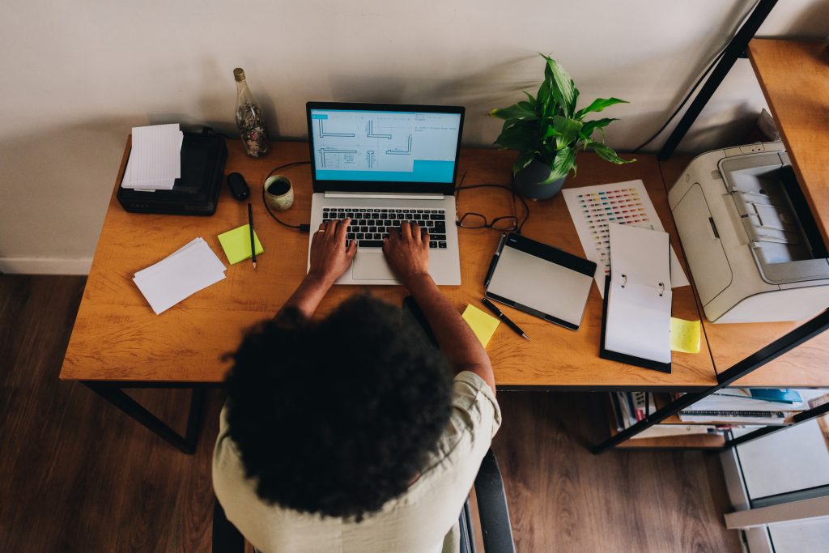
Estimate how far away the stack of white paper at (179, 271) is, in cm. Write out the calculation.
Edges: (143, 297), (215, 255)
Real size across the line of sight ≈ 21.9 cm
Size in the image = sqrt((215 - 143)^2 + (297 - 255)^2) = 83 px
Focal length ≈ 480 px
Depth = focal length * real size / size in the image = 480 * 21.9 / 83 = 126.7 cm
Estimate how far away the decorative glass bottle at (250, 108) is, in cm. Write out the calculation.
Edges: (234, 68), (260, 158)
Real size across the line of sight ≈ 26.4 cm
Size in the image = sqrt((260 - 234)^2 + (158 - 68)^2) = 94 px
Depth = focal length * real size / size in the image = 480 * 26.4 / 94 = 134.8 cm
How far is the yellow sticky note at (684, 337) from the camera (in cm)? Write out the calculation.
Edges: (686, 319), (686, 353)
Real size across the line of sight ≈ 8.8 cm
Size in the image = 353 - 319 = 34 px
Depth = focal length * real size / size in the image = 480 * 8.8 / 34 = 124.2 cm
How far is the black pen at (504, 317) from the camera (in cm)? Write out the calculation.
Edges: (482, 298), (527, 340)
Real size across the line of sight ≈ 15.9 cm
Size in the image = sqrt((527 - 482)^2 + (340 - 298)^2) = 62 px
Depth = focal length * real size / size in the image = 480 * 15.9 / 62 = 123.1 cm
